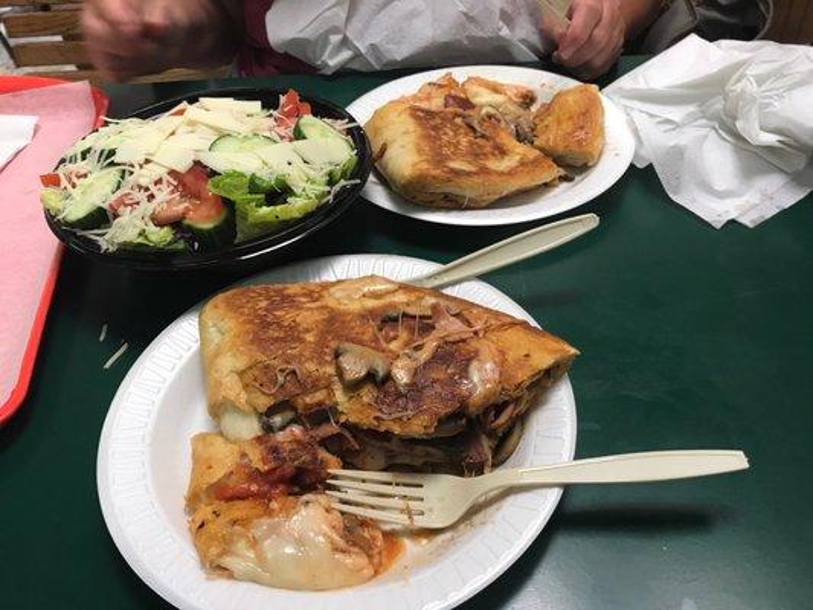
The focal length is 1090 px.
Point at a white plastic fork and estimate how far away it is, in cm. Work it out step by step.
Position in the image: (464, 493)
Edge pixels: (336, 502), (745, 456)
Span in the image = sqrt((745 - 336)^2 + (502 - 456)^2) = 412 px
Actual span: about 18.6 cm
Distance from the camera = focal length * actual span / span in the image = 1090 * 18.6 / 412 = 49.2 cm
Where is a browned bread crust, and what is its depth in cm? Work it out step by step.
Position in the image: (572, 127)
Edge pixels: (562, 163), (583, 86)
Span in the image = sqrt((583 - 562)^2 + (163 - 86)^2) = 80 px
Actual span: about 5.2 cm
Distance from the camera = focal length * actual span / span in the image = 1090 * 5.2 / 80 = 70.8 cm
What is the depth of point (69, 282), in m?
0.634
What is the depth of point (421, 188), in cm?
65.0
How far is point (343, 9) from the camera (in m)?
0.805
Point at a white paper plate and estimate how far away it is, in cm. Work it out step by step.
Position in the image: (522, 200)
Edge pixels: (348, 109), (629, 163)
Span in the image = sqrt((629 - 348)^2 + (163 - 109)^2) = 286 px
Actual span: about 17.8 cm
Distance from the camera = focal length * actual span / span in the image = 1090 * 17.8 / 286 = 67.8 cm
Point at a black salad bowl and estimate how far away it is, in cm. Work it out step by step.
Position in the image: (246, 246)
Edge pixels: (69, 249), (368, 145)
Span in the image = sqrt((368 - 69)^2 + (249 - 145)^2) = 317 px
Actual span: about 16.9 cm
Distance from the camera = focal length * actual span / span in the image = 1090 * 16.9 / 317 = 58.1 cm
